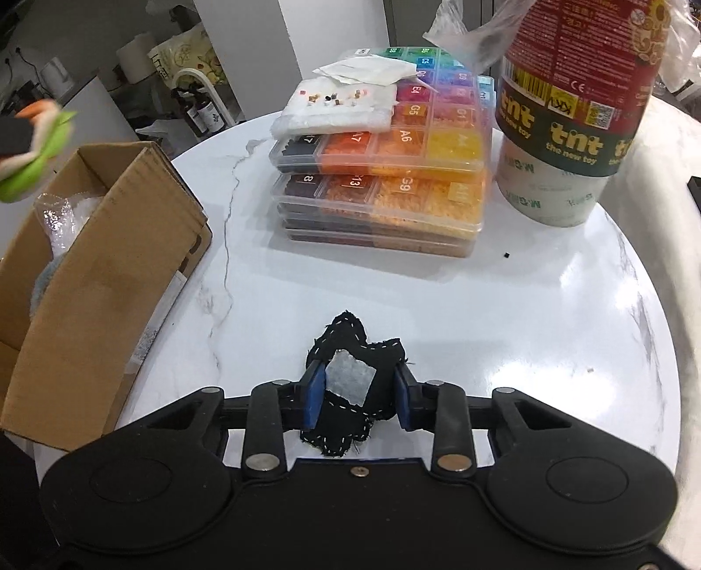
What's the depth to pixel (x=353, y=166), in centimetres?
17.8 centimetres.
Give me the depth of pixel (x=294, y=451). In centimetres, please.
14.3 centimetres.
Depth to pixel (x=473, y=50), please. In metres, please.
0.116 metres.
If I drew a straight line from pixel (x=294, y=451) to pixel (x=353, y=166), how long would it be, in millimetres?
156 millimetres.
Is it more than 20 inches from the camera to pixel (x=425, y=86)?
No.
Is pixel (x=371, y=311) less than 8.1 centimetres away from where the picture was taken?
No.
